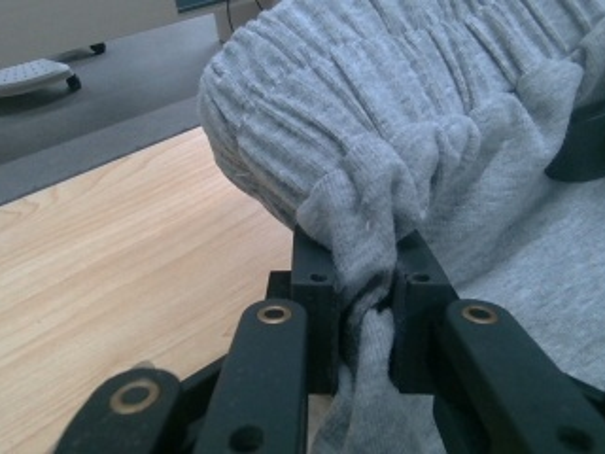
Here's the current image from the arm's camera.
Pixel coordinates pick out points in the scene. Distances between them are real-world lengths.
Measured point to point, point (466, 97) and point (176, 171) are 0.252 m apart.
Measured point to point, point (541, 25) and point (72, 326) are 0.246 m apart.
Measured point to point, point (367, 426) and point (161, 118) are 1.555 m apart.
